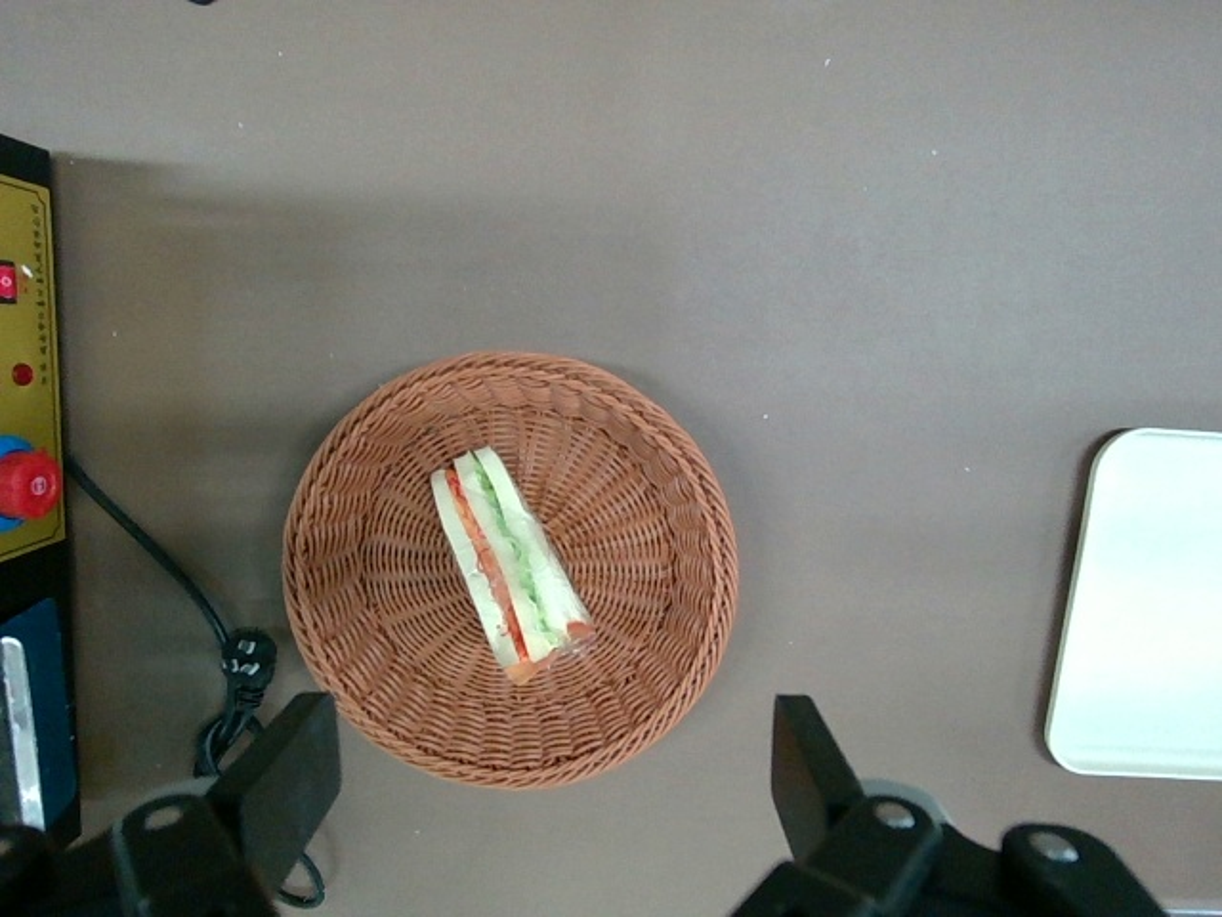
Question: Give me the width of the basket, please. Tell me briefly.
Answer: Looks like 29.3cm.

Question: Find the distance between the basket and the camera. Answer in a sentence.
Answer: The camera is 50.6cm from the basket.

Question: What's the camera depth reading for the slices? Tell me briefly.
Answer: Approximately 43.4cm.

